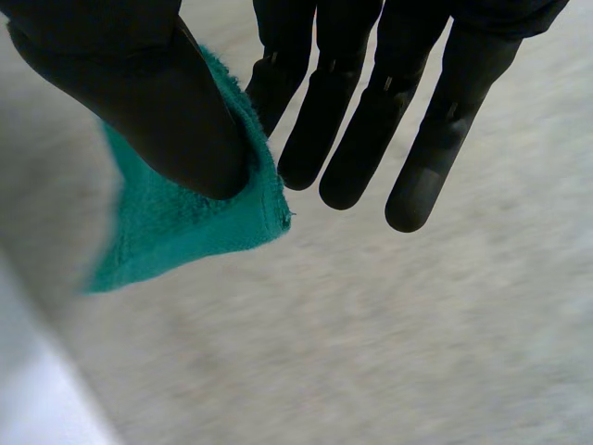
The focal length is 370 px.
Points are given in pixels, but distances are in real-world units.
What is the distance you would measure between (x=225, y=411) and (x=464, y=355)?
0.35 metres

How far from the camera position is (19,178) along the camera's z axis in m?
0.53

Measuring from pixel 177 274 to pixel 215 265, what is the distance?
0.06 meters

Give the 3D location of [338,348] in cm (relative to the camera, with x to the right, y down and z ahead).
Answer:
(6.5, 18.4, 52.2)

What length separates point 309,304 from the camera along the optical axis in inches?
20.69

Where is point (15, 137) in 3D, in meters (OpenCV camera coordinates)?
(-0.411, -0.121, 0.534)

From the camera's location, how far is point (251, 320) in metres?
0.52

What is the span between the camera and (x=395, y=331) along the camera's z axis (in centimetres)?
52.5

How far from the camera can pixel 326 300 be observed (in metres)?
0.53

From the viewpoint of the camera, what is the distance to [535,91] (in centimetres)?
55.5

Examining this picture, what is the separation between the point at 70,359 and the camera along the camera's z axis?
50.7 centimetres

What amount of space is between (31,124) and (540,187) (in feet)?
2.51

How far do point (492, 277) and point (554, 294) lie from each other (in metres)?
0.10

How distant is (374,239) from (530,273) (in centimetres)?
23.7

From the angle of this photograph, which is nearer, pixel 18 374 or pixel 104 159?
pixel 18 374

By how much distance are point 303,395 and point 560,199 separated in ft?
1.57

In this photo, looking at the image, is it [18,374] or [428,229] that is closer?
[18,374]

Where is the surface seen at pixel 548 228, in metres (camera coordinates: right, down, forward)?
(0.382, 0.014, 0.540)

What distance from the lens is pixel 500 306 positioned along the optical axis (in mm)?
531

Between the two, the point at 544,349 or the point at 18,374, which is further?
the point at 544,349

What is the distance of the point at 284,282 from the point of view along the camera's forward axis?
52.7 centimetres
